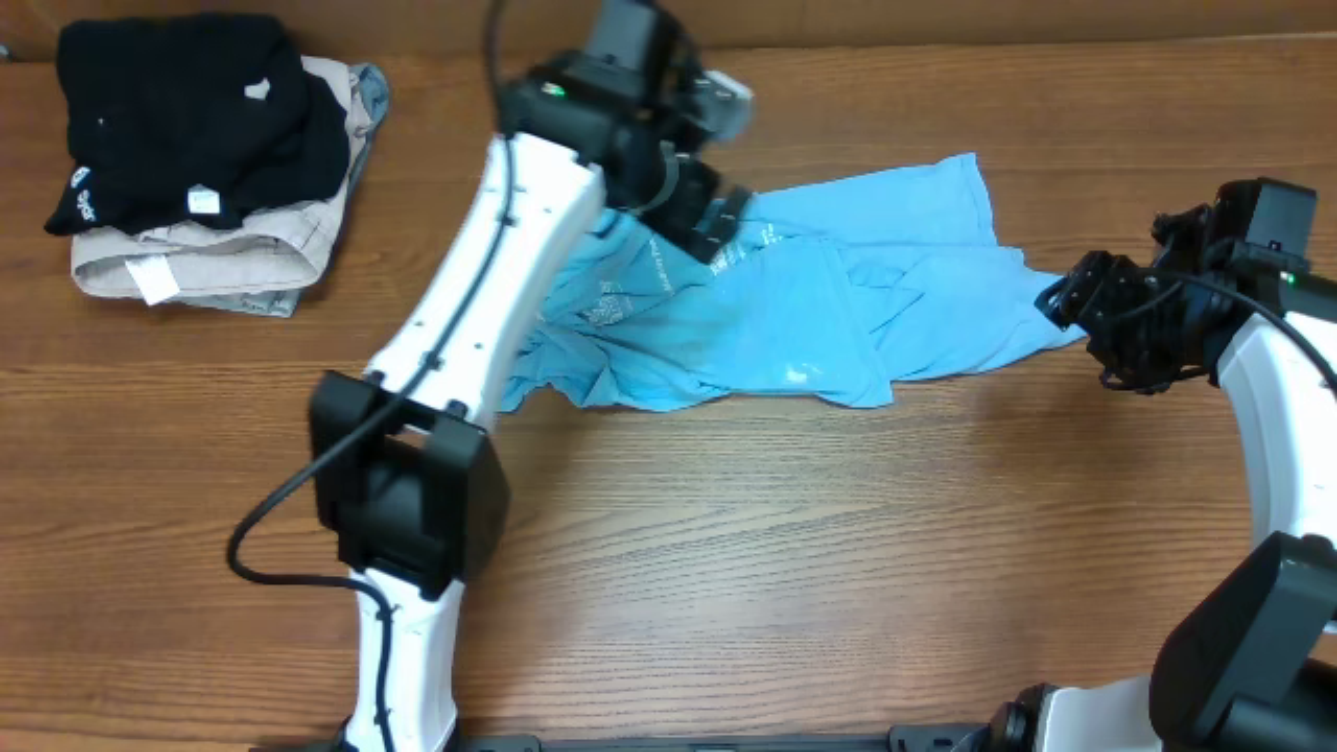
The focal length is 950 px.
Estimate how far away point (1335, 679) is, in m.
0.454
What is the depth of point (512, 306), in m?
0.527
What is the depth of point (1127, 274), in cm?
74.2
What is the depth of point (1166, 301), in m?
0.691
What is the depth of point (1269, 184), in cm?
62.9
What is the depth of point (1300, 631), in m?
0.424
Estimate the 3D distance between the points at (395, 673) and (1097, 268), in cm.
60.2
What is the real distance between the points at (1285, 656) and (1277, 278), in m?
0.252
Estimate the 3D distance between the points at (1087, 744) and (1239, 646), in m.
0.211
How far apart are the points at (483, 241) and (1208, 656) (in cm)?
42.2
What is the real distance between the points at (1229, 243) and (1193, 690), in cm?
33.6
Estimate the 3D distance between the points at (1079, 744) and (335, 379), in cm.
51.7
